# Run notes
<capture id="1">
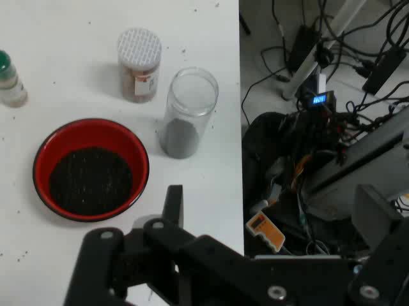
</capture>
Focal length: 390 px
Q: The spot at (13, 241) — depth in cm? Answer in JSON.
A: {"value_cm": 55.1}
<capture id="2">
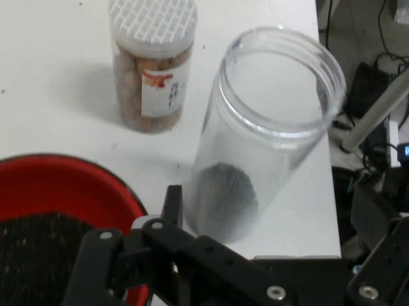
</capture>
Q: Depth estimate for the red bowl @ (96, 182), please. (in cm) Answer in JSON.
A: {"value_cm": 27.8}
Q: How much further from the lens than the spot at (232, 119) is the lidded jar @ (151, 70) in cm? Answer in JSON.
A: {"value_cm": 10.1}
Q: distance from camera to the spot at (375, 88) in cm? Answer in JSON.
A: {"value_cm": 114.5}
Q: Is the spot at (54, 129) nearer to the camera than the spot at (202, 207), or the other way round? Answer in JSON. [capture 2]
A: {"value": "spot at (202, 207)"}
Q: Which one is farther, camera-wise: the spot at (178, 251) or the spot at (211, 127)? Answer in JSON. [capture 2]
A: {"value": "spot at (211, 127)"}
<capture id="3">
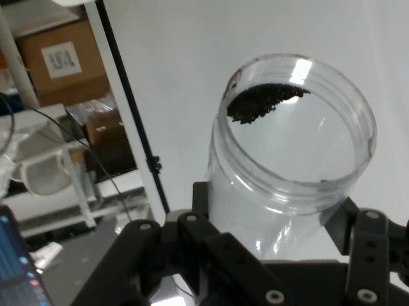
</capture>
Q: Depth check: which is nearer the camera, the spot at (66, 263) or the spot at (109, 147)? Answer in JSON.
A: {"value": "spot at (109, 147)"}
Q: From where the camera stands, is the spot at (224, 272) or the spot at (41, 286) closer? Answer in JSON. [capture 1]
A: {"value": "spot at (224, 272)"}
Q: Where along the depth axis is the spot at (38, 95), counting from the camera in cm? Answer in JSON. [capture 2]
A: {"value_cm": 37.0}
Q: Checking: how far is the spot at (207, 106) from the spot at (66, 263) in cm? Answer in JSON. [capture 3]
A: {"value_cm": 325.3}
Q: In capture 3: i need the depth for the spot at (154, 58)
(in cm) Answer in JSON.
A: {"value_cm": 105.1}
